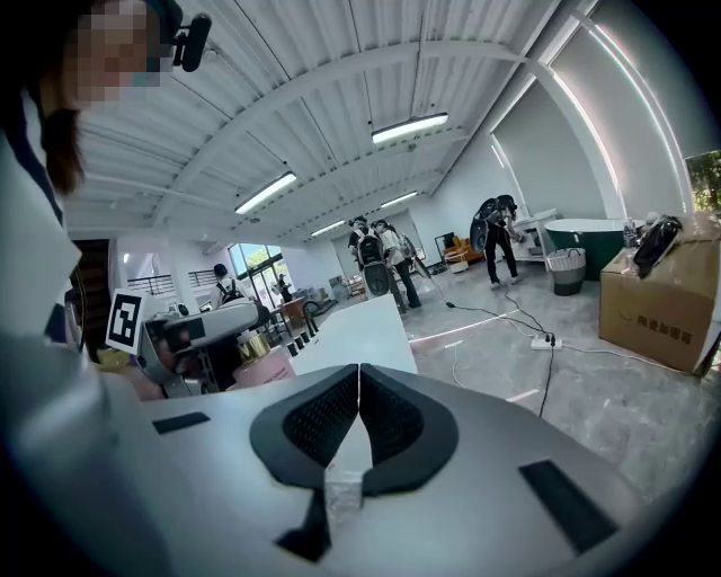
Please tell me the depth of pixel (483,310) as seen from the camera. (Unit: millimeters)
1709 millimeters

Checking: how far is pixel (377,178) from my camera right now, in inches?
147.8 inches

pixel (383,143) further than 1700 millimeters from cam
yes

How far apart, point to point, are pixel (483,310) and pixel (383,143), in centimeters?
303.8 centimeters

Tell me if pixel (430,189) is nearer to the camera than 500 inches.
yes

